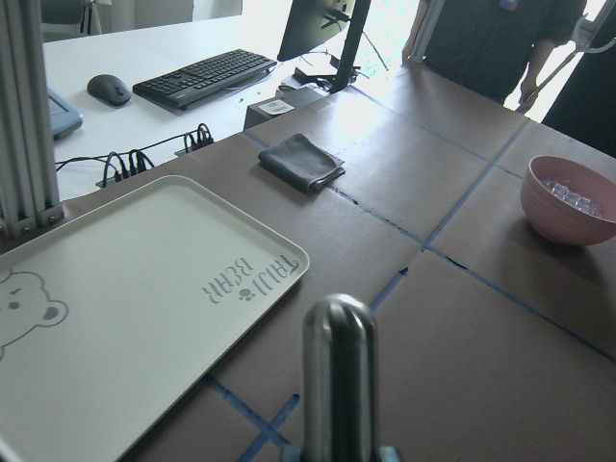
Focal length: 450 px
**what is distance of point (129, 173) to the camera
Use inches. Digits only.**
29

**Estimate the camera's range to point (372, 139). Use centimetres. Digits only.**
95

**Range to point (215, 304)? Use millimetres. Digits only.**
524

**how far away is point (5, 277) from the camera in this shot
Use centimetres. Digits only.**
48

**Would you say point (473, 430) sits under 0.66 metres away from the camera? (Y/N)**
Y.

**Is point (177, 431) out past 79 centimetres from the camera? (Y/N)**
N.

